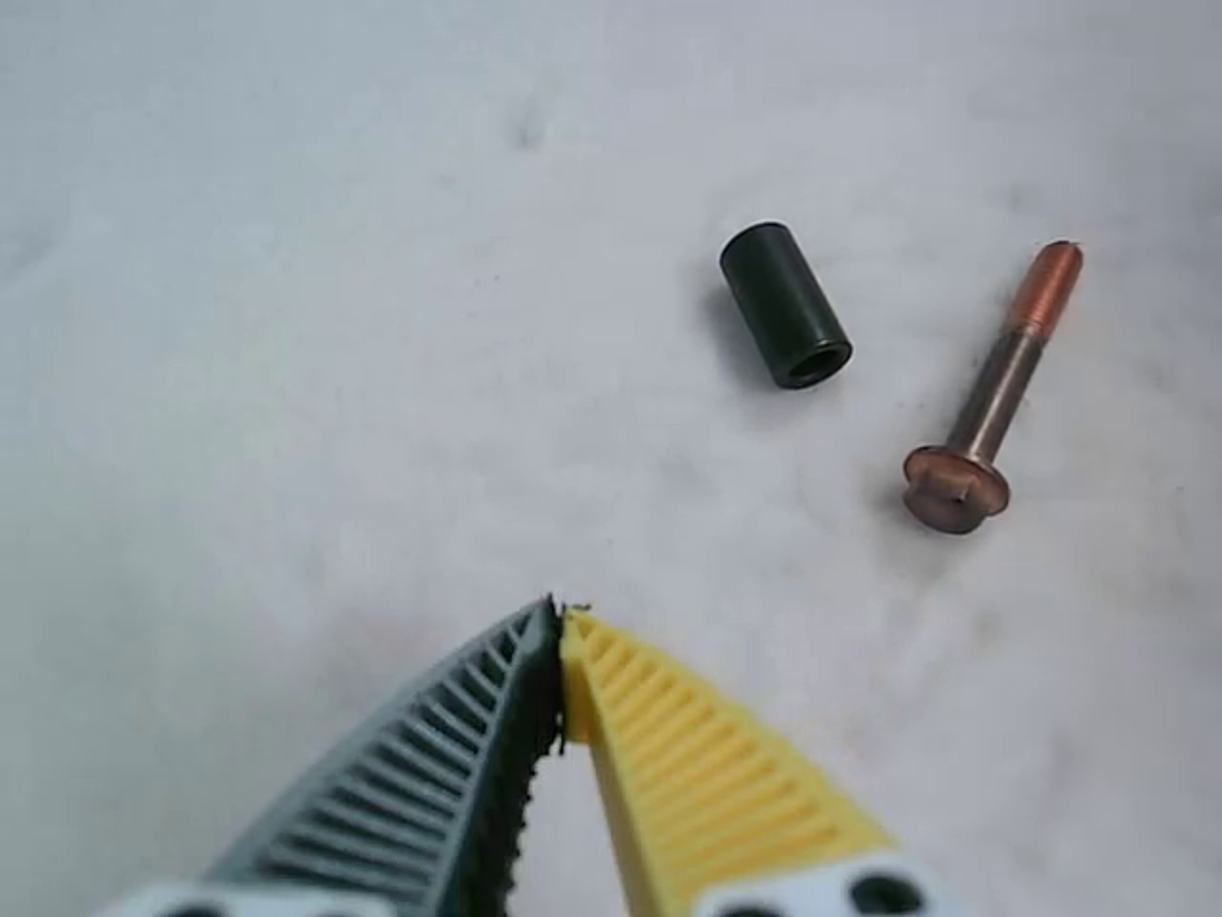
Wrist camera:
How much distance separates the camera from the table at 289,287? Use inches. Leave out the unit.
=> 9.0
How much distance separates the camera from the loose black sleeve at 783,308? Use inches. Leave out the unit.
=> 7.4
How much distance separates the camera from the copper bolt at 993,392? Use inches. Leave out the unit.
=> 7.0
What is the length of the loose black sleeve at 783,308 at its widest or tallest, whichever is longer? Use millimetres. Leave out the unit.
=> 38
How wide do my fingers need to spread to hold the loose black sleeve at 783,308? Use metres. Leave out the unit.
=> 0.018
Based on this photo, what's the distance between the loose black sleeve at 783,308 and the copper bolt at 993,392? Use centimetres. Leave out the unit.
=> 4.6
